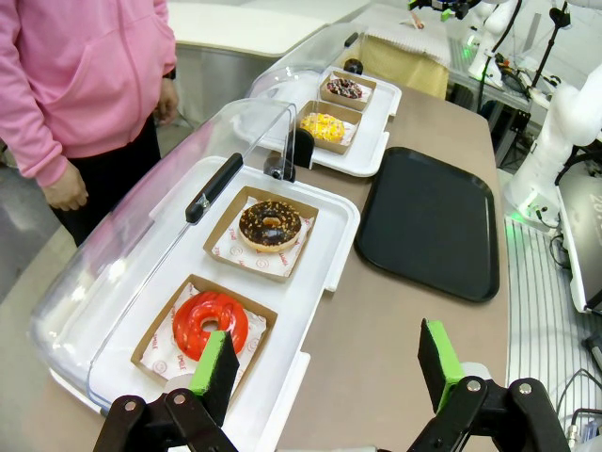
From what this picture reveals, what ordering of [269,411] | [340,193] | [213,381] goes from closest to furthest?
1. [213,381]
2. [269,411]
3. [340,193]

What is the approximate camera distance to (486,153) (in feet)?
2.635

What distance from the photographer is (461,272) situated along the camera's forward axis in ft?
1.759

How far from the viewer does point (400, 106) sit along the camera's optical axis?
34.91 inches

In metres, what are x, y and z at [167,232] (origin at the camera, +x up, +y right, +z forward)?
(-0.001, -0.120, 0.293)

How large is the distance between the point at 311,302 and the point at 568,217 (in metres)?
0.796

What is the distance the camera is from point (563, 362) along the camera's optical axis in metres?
0.564

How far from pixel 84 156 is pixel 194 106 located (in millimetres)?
1006

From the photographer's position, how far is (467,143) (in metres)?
0.819

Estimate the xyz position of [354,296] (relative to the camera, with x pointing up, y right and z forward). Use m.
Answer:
(-0.094, 0.077, 0.483)

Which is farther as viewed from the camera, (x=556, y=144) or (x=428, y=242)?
(x=556, y=144)

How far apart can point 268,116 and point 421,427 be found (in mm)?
448

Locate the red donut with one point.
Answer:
(209, 323)

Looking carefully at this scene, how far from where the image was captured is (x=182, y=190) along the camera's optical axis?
1.063 ft

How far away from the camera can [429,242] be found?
0.568m

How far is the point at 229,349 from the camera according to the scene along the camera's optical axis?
0.423 feet

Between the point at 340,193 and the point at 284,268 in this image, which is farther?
the point at 340,193

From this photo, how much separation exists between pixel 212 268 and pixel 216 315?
0.101 m
